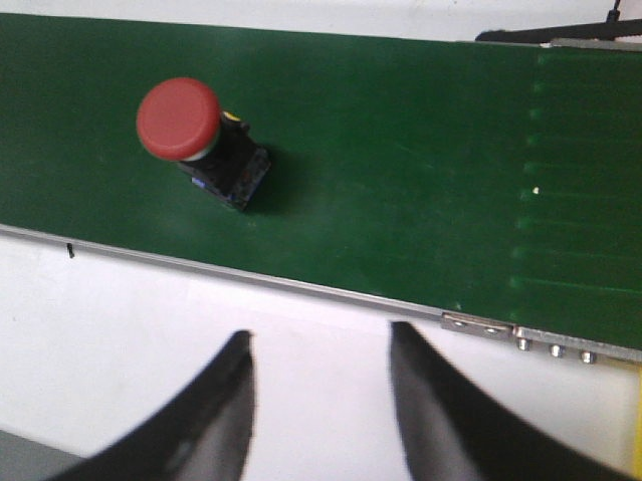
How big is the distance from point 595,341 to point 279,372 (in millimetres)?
184

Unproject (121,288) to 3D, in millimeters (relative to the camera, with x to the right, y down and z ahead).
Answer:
(-145, 35, 361)

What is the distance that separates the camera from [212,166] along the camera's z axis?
0.736 ft

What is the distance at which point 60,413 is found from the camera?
0.350m

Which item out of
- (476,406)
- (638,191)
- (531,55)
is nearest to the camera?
(476,406)

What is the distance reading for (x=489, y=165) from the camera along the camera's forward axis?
0.256 m

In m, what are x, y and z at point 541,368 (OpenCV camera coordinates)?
(0.129, 0.074, 0.294)

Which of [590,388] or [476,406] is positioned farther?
[590,388]

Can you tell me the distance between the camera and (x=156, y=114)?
20.1cm

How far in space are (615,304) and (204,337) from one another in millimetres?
244

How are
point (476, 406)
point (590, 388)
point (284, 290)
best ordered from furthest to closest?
point (284, 290) > point (590, 388) > point (476, 406)

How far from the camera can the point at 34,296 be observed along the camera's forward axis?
37.4 centimetres

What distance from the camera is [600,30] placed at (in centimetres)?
26.8

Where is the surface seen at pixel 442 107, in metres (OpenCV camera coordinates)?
(0.066, -0.072, 0.268)

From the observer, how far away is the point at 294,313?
0.332m

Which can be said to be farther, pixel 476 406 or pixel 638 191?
pixel 638 191

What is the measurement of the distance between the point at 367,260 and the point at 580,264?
10.1cm

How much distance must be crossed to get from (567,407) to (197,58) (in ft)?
0.986

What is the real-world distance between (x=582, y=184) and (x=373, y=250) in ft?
0.351

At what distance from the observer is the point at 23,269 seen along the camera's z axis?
381 mm

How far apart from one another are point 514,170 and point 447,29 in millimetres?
152

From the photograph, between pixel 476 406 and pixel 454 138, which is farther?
pixel 454 138

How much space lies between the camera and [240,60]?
0.300 meters
